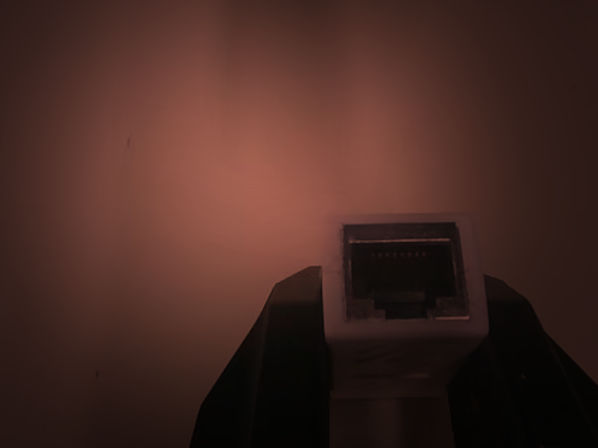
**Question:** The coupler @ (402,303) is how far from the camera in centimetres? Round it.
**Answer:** 7cm

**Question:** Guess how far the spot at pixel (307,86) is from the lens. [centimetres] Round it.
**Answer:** 13cm

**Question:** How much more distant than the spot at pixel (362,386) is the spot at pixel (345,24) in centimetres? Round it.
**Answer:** 5cm

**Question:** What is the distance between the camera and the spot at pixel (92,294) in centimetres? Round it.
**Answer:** 11cm

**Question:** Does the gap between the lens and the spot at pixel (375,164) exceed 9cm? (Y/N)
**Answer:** Y

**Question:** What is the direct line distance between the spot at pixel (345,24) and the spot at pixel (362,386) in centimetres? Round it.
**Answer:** 9cm

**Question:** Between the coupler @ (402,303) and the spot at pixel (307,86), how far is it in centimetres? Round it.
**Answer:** 7cm

